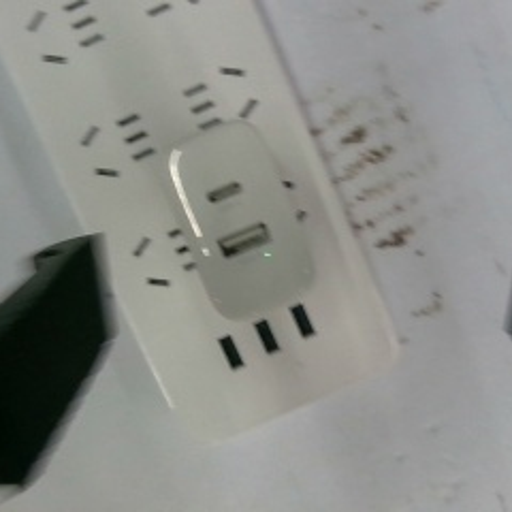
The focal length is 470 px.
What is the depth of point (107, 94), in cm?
15.9
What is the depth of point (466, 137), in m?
0.190
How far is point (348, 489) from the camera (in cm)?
20.2
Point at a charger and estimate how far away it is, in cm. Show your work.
Position in the image: (244, 218)
Endpoints: (211, 129), (271, 307)
Size in the image = √((271 - 211)² + (307 - 129)²) = 188 px
Actual size ≈ 6.5 cm
Depth = focal length · actual size / size in the image = 470 · 6.5 / 188 = 16.2 cm
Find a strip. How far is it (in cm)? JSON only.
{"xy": [165, 193], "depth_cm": 16.2}
